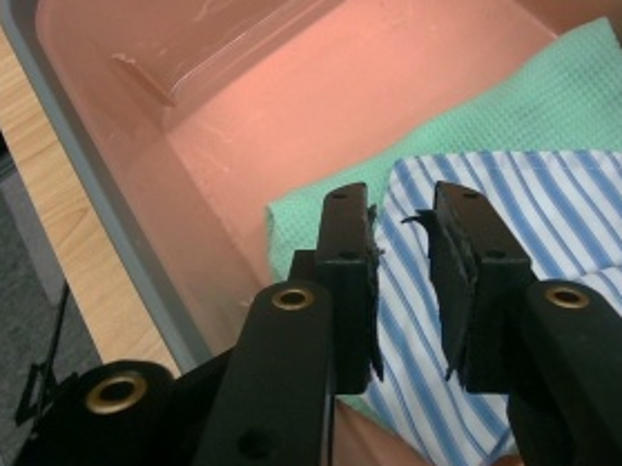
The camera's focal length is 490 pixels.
estimated 3D distance, the green cloth at 565,99 to the striped cloth at 609,233: 5.5 centimetres
point 241,230 z-depth: 21.9 centimetres
closer to camera (point 175,36 vs the striped cloth at 609,233): the striped cloth at 609,233
camera depth of the green cloth at 565,99: 17.3 centimetres
closer to camera (point 353,333 vs point 297,212): point 353,333
foreground pick, point 183,61 vs point 18,328: point 183,61
straight-line distance point 297,212 to point 18,328: 109.4 centimetres
measured depth of point 386,420: 14.8 centimetres
